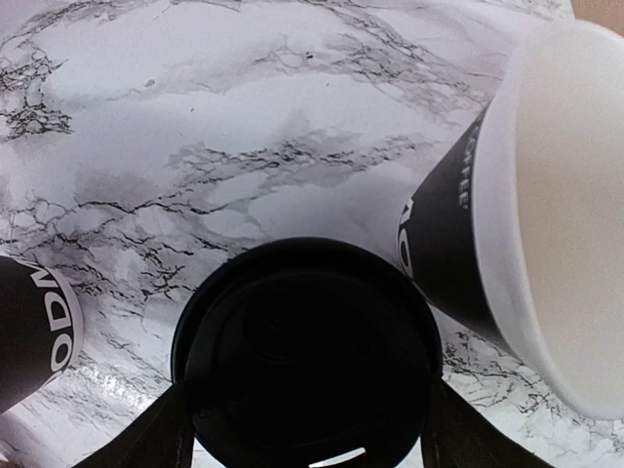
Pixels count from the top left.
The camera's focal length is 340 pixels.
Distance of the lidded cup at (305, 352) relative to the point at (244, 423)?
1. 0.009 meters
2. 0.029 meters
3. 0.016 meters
2. 0.029 meters
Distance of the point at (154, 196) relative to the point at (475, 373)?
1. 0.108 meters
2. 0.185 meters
2. 0.185 meters
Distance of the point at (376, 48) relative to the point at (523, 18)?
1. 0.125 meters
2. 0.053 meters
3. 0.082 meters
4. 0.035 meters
1. 0.125 meters
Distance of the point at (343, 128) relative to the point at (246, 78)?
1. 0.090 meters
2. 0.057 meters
2. 0.057 meters
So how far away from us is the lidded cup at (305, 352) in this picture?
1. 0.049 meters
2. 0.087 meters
2. 0.087 meters
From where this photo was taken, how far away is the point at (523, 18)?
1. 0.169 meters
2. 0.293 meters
1. 0.169 meters
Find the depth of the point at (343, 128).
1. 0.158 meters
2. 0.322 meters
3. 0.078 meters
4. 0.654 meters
1. 0.158 meters
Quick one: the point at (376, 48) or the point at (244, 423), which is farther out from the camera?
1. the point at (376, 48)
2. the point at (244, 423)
1. the point at (376, 48)
